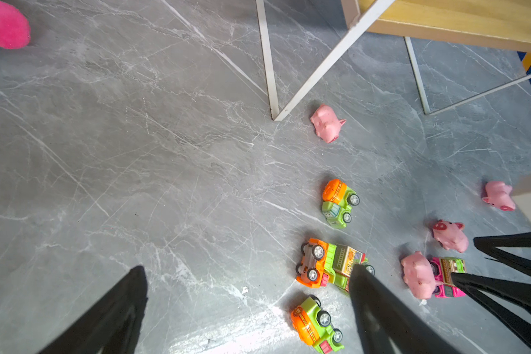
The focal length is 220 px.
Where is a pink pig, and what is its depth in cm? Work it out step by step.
Location: (325, 121)
Edges: (314, 113), (338, 133)
Span in the image = sqrt((338 - 314)^2 + (133 - 113)^2) = 31 px
True span ≈ 3.9 cm
Depth = focal length * true span / span in the image = 220 * 3.9 / 31 = 27.7 cm
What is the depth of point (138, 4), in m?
0.280
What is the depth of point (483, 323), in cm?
31.8
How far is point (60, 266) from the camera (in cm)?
20.2
